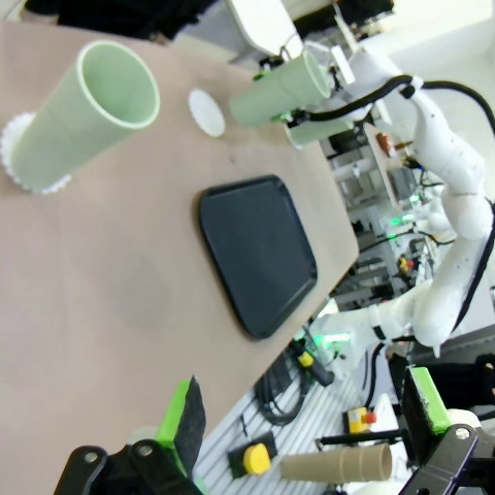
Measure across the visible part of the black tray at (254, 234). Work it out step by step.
True span: about 26.3 cm
Edges: (234, 184), (287, 317)
Span in the image = sqrt((287 - 234)^2 + (317 - 184)^2) = 143 px
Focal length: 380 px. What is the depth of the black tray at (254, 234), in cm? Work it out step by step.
Distance = focal length * true span / span in the image = 380 * 26.3 / 143 = 69.9 cm
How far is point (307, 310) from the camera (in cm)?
78.7
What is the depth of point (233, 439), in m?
0.69
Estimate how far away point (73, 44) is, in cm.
41.5
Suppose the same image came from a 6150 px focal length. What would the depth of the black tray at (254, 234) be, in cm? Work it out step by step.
Distance = focal length * true span / span in the image = 6150 * 26.3 / 143 = 1131.1 cm
